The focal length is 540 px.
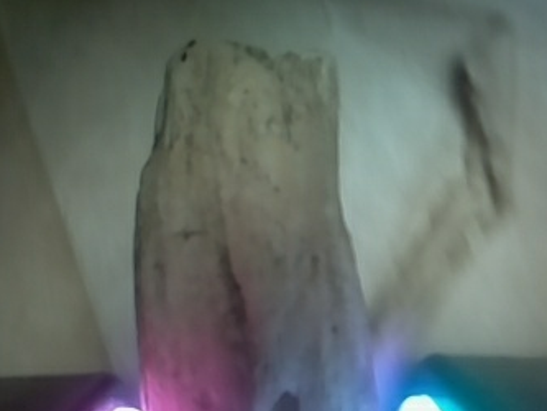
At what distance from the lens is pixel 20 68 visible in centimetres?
7.1

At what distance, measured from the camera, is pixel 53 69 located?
7.1cm

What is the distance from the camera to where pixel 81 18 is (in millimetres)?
72

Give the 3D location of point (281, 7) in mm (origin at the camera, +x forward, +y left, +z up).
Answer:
(73, -1, 26)

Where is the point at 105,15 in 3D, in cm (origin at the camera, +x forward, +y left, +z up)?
(7.2, 2.3, 2.6)

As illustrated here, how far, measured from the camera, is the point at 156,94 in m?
0.071

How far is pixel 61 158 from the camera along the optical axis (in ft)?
0.226

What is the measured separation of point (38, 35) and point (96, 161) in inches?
0.78

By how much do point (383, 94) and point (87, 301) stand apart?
46 mm

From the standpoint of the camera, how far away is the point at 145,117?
0.071 m

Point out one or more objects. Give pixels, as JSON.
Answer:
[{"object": "wood chip", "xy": [248, 324]}]

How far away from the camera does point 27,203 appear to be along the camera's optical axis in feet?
0.223

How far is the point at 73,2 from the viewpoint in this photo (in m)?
0.073
